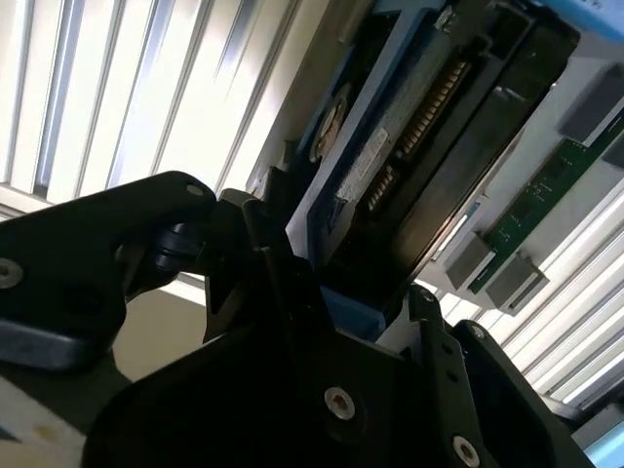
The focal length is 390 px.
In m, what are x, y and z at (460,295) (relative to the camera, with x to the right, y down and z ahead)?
(0.109, 0.043, 0.282)

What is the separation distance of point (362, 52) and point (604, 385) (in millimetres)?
371

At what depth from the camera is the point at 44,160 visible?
0.234 m

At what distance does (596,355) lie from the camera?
1.071ft

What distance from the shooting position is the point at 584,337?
316mm

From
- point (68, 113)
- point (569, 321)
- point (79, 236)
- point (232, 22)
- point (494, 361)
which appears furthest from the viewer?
point (569, 321)

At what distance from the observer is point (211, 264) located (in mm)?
100

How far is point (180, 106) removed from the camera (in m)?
0.219

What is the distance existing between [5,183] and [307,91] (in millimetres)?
199

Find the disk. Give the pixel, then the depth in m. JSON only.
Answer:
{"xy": [409, 146], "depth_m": 0.084}

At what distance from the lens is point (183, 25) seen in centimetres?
19.9

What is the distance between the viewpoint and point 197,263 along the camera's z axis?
98 millimetres

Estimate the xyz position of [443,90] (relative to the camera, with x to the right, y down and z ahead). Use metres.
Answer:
(0.026, -0.030, 0.077)

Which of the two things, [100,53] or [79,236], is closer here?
[79,236]

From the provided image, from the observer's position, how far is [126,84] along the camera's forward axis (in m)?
0.213

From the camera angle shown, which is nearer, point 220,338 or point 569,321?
point 220,338

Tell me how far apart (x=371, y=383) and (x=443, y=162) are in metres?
0.048

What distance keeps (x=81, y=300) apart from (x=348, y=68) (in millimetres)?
152
